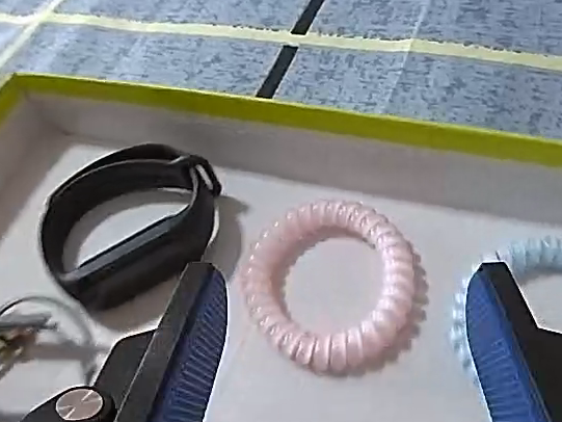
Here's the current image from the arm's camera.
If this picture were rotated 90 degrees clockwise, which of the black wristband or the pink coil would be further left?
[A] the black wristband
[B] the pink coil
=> [B]
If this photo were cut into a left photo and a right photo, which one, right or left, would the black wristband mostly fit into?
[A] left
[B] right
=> [A]
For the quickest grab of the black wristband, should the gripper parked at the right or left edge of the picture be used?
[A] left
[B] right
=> [A]
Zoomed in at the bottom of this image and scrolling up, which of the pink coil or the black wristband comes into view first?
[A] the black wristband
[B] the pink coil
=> [B]
